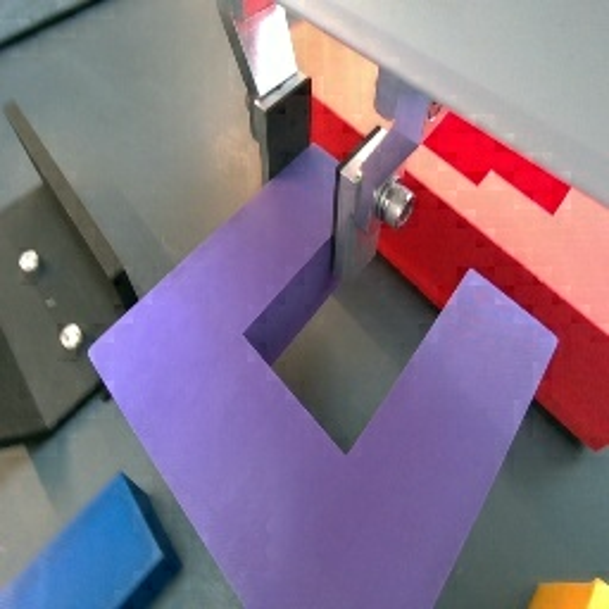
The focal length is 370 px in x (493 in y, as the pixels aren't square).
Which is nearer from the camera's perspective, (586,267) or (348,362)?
(586,267)

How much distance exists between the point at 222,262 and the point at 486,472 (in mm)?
97

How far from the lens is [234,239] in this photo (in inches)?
5.47

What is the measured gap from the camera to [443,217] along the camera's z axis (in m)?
0.173

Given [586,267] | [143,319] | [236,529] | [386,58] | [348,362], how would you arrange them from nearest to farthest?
[386,58] < [236,529] < [143,319] < [586,267] < [348,362]

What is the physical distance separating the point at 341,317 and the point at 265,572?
12.7cm

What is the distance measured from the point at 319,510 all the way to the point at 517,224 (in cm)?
13.1

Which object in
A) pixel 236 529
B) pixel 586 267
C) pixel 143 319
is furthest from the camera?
pixel 586 267

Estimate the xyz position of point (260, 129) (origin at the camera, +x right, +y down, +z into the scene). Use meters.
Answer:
(-0.014, -0.050, 0.140)

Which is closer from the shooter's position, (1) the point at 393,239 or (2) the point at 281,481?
(2) the point at 281,481

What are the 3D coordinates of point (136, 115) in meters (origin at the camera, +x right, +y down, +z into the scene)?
(-0.120, -0.105, 0.274)

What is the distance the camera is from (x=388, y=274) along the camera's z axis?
217 millimetres

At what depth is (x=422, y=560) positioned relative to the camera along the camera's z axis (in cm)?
9.1

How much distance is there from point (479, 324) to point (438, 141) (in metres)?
0.140

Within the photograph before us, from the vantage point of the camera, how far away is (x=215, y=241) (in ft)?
0.453

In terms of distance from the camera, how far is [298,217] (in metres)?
0.144

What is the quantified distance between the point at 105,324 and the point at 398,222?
0.155m

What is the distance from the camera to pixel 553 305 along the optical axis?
15.2 cm

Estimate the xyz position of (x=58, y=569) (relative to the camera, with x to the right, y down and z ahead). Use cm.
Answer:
(-8.2, 6.9, 12.6)

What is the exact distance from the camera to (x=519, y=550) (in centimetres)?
15.8

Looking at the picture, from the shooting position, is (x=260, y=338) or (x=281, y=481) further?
(x=260, y=338)

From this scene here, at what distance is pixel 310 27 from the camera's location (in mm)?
228
